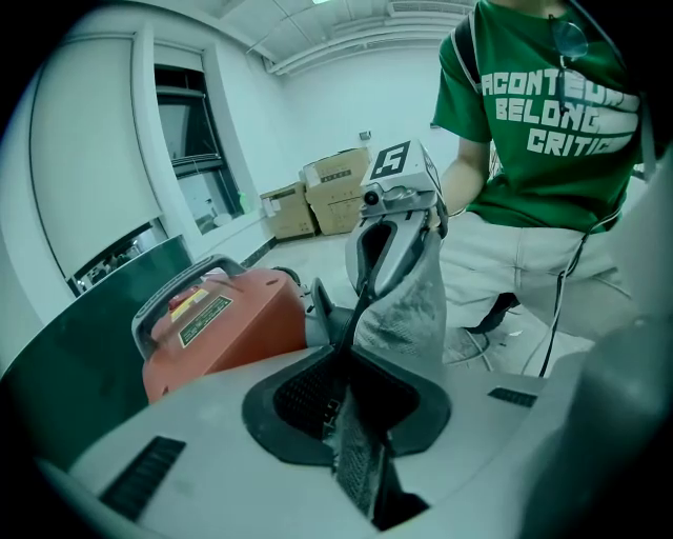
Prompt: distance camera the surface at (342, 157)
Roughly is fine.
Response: 1.05 m

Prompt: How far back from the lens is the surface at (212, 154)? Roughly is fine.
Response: 1.10 m

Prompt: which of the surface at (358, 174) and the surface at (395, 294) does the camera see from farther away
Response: the surface at (358, 174)

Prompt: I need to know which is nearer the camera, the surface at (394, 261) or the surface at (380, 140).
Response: the surface at (394, 261)

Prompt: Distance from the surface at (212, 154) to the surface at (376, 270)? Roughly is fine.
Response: 1.96 m

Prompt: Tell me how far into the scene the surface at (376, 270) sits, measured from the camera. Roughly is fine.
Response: 0.15 m

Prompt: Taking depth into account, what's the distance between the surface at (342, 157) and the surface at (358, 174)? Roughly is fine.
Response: 0.18 m

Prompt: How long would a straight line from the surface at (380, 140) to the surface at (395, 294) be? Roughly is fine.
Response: 2.79 m

